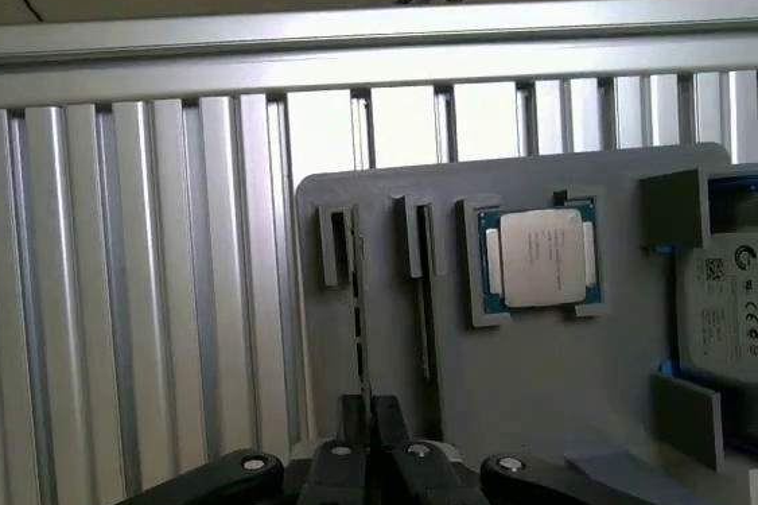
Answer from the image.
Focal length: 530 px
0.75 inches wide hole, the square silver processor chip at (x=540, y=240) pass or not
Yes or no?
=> No.
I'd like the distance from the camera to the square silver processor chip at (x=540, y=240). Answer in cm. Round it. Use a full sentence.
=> In this image, the depth of the square silver processor chip at (x=540, y=240) is roughly 23 centimetres.
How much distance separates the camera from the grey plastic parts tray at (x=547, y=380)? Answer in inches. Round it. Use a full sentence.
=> The estimated depth of the grey plastic parts tray at (x=547, y=380) from the camera is 10 inches.
